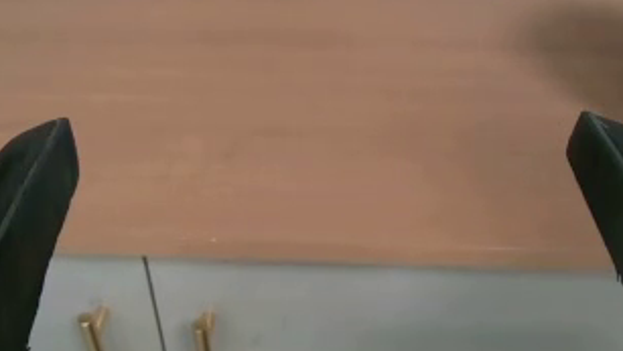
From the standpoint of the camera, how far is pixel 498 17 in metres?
0.685

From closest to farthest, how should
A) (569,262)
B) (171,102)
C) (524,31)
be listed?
(569,262)
(171,102)
(524,31)

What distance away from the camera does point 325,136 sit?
1.690 feet

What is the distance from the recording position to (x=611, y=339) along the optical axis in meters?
0.508

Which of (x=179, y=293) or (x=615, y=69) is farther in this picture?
(x=615, y=69)

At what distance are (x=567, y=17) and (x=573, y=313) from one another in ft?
1.122

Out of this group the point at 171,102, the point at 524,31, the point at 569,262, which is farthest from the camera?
the point at 524,31

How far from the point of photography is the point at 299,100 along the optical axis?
55.4 cm

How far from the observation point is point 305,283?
1.490 feet

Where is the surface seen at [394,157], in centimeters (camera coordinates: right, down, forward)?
(6.1, -1.3, 50.0)

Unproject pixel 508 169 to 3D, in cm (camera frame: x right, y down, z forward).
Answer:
(14.4, -0.4, 49.2)

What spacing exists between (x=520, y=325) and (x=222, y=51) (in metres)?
0.349

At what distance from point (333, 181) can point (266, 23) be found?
0.816ft

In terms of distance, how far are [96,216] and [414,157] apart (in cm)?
23.5

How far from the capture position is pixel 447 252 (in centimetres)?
43.0

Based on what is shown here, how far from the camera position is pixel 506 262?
0.432m

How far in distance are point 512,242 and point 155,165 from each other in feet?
0.838

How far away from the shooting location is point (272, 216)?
44.5 centimetres

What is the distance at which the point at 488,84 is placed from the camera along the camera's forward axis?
583mm

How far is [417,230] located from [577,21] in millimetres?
370

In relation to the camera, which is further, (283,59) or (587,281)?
(283,59)

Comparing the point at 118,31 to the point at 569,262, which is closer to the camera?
the point at 569,262

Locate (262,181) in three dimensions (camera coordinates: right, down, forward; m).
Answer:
(-0.036, 0.005, 0.472)
